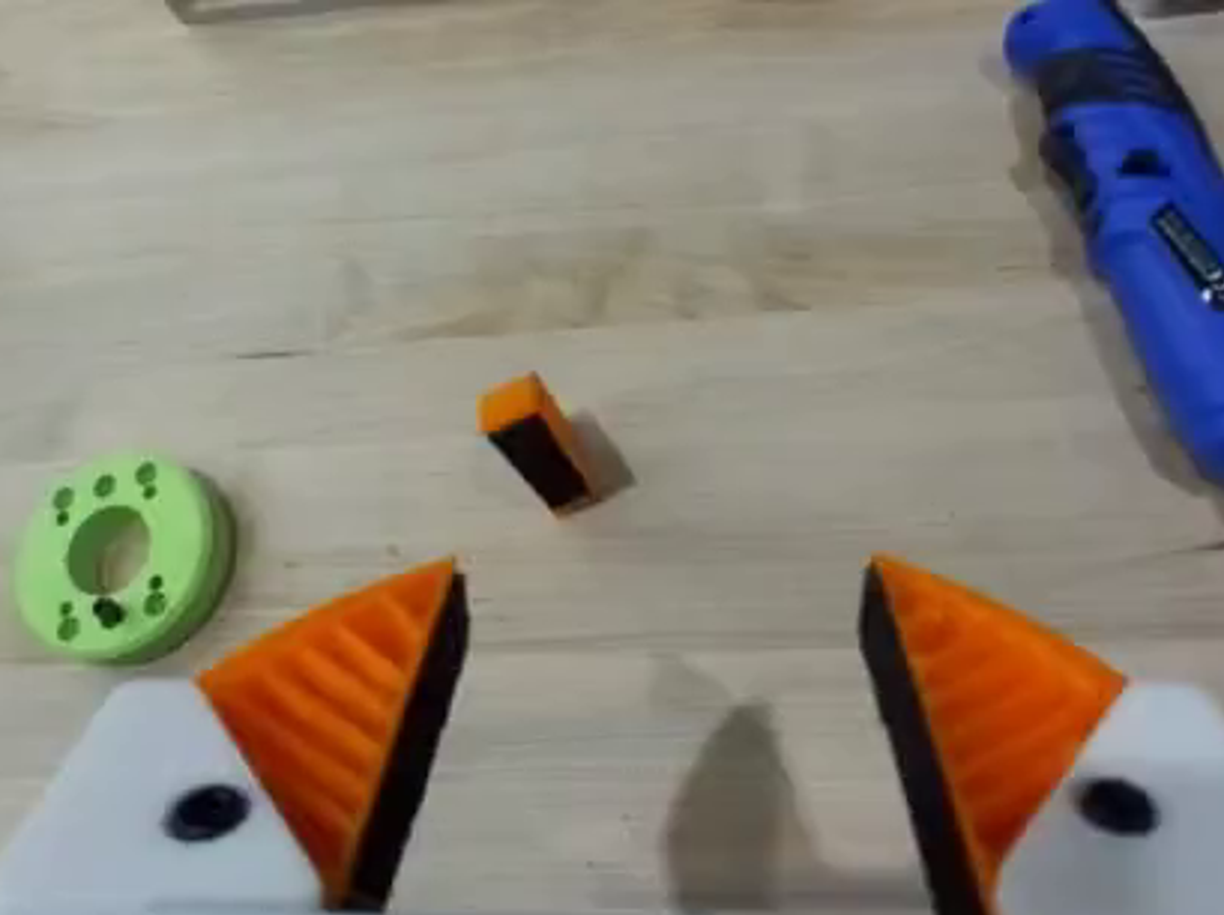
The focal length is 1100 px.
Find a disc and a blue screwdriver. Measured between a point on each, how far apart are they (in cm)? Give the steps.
Disc: pixel (121, 551), depth ~ 46.1 cm
Blue screwdriver: pixel (1159, 246), depth ~ 37.2 cm
Gap across the image ~ 40.9 cm
Depth gap = 46.1 - 37.2 = 8.9 cm
Straight-line distance = sqrt(gap across the image**2 + depth gap**2) = sqrt(40.9**2 + 8.9**2) = 41.9 cm
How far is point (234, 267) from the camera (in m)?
0.499
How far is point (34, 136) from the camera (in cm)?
55.1
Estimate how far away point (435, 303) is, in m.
0.471
